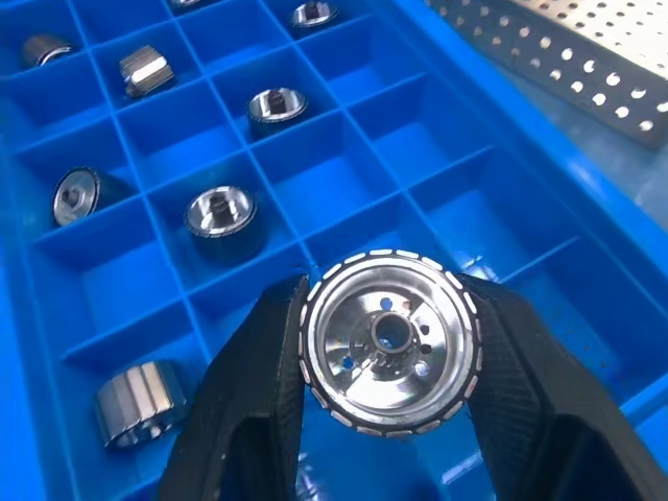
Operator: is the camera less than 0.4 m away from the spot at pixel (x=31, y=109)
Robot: Yes.
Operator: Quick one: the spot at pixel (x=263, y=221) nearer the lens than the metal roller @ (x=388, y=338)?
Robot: No.
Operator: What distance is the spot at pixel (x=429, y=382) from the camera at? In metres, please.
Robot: 0.081 m.
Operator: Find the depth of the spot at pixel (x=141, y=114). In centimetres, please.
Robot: 21.0 cm.
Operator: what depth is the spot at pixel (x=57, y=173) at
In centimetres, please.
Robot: 20.7 cm.
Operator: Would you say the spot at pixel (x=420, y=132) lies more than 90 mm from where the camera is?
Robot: Yes.
